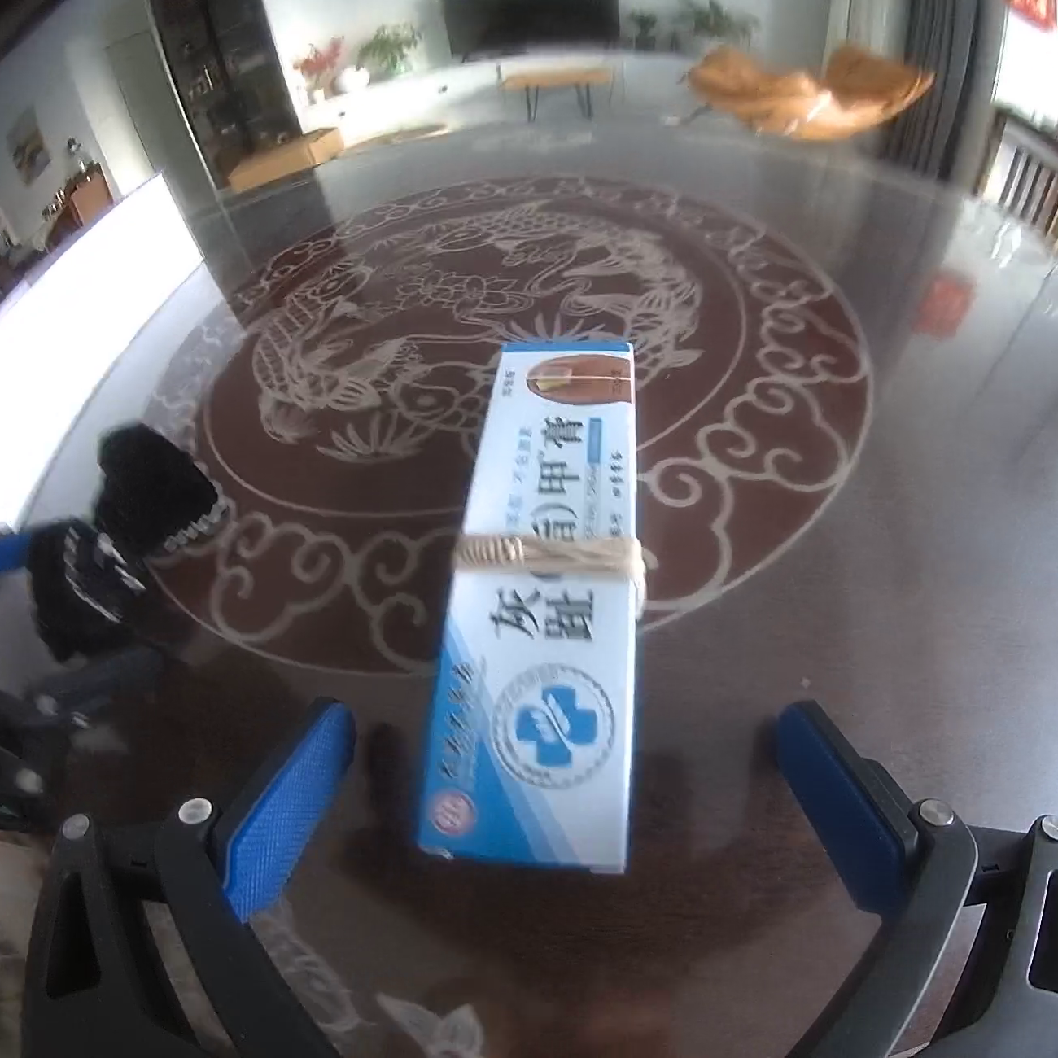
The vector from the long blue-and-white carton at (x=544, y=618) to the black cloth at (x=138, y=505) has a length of 153 millimeters.
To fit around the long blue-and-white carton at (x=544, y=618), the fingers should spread 40 millimeters.
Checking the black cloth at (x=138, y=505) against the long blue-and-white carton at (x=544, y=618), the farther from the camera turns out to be the black cloth.
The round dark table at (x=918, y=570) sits 124 millimeters from the camera.
